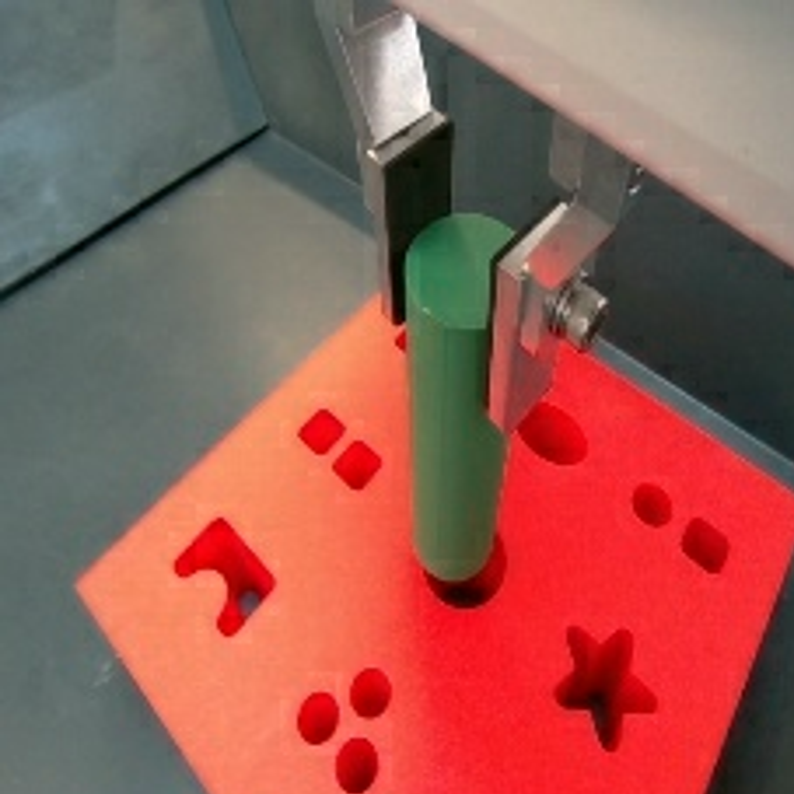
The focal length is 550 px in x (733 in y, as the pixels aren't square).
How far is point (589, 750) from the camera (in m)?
0.19
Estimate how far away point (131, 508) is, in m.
0.31
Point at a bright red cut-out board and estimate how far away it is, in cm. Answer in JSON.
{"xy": [358, 729], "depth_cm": 19.8}
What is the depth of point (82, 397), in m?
0.35
